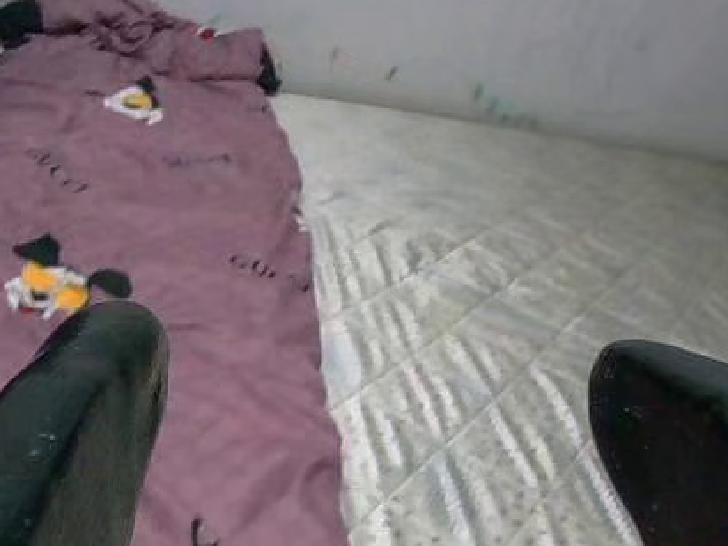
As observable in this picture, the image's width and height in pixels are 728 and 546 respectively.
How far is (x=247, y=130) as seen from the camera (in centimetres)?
106.5

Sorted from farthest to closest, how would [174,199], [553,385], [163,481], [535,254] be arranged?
[535,254] → [174,199] → [553,385] → [163,481]

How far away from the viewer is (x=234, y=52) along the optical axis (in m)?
1.217

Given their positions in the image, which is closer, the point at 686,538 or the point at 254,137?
the point at 686,538

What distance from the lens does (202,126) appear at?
3.392 feet

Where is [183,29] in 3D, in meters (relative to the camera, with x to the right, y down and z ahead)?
(-0.311, -0.418, 1.243)

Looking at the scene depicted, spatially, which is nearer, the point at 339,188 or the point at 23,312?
the point at 23,312

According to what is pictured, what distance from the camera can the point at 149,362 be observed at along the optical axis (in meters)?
0.091

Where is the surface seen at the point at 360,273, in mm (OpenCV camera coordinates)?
(-5, 2, 859)

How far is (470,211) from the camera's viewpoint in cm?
108.6

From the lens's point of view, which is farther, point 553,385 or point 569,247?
point 569,247

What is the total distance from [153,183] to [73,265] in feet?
0.658

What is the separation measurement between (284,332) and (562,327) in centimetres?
35.6

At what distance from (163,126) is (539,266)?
0.551m

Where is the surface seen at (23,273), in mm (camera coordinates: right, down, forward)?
(-330, 1, 685)

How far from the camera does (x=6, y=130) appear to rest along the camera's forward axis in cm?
89.6

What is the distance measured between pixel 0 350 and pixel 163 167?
389 millimetres

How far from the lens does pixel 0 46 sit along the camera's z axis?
3.700 feet

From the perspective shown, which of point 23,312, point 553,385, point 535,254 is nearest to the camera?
point 23,312

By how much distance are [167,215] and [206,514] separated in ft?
1.400

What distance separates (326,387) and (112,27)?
0.815 metres

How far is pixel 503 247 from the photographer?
1009 mm

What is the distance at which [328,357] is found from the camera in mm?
710
